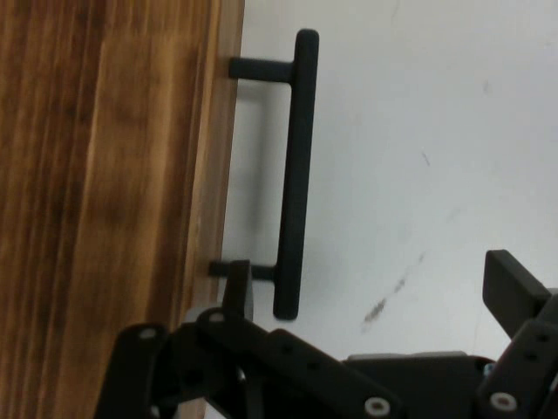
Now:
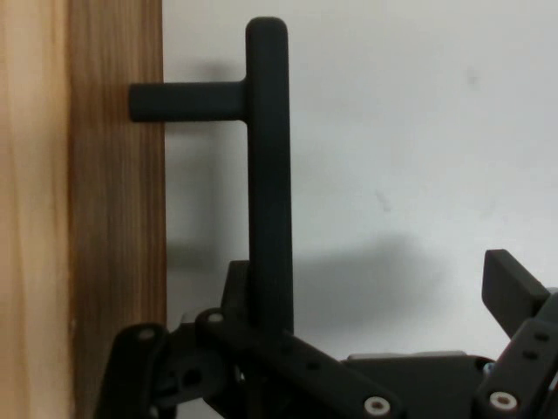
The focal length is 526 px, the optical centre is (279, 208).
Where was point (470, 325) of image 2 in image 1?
[475, 249]
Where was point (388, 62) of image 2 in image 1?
[437, 80]
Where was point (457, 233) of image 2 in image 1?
[471, 190]
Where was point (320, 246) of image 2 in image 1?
[385, 188]
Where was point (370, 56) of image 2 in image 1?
[426, 75]
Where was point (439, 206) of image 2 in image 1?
[461, 172]
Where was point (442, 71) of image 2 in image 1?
[469, 89]
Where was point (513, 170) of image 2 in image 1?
[510, 156]
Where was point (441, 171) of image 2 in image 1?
[464, 150]
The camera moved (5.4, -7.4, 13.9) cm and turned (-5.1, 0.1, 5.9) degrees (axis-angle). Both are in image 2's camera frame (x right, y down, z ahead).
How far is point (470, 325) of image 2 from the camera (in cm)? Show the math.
Match in image 1: (475, 249)
Lens distortion: small
Corrected for the turn = (475, 249) rotated by (5.1, -0.1, -5.9) degrees = (474, 182)
Shift in y = 182 - 325 = -143 px
Pixels from centre = 182 - 208 = -26 px
Depth = (focal length * move down - pixels from centre * move ahead) / shift = (526 * (-7.4) - (-26) * 13.9) / (-143) = (-3892.4 - (-361.4)) / (-143) = -3531 / (-143) = 24.7 cm
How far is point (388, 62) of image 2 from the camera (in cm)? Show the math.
Match in image 1: (437, 80)
Lens distortion: small
Corrected for the turn = (437, 80) rotated by (5.1, -0.1, -5.9) degrees = (424, 13)
Shift in y = 13 - 62 = -49 px
Pixels from centre = 13 - 208 = -195 px
Depth = (focal length * move down - pixels from centre * move ahead) / shift = (526 * (-7.4) - (-195) * 13.9) / (-49) = (-3892.4 - (-2710.5)) / (-49) = -1181.9 / (-49) = 24.1 cm
